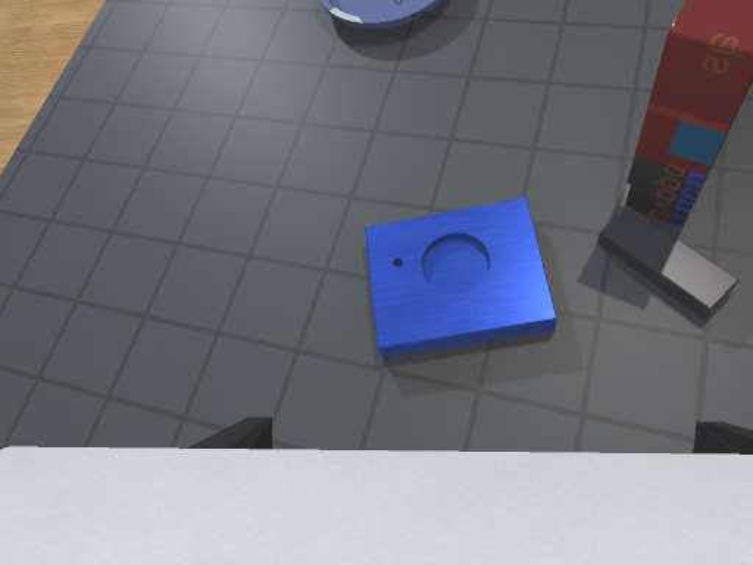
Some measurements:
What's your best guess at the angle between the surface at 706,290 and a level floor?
0 degrees.
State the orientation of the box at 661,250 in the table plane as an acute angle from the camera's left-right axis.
48 degrees.
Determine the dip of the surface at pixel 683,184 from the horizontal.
90 degrees.
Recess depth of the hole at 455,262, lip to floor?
0.6 centimetres.
